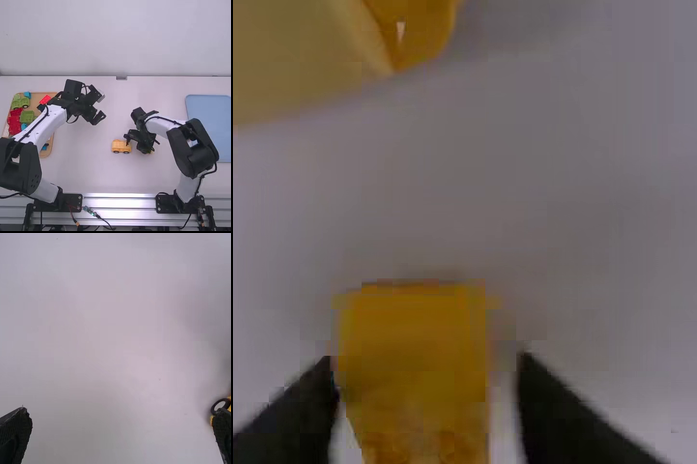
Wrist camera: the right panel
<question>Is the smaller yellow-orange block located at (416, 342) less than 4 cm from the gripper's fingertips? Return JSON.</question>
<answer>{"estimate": true}</answer>
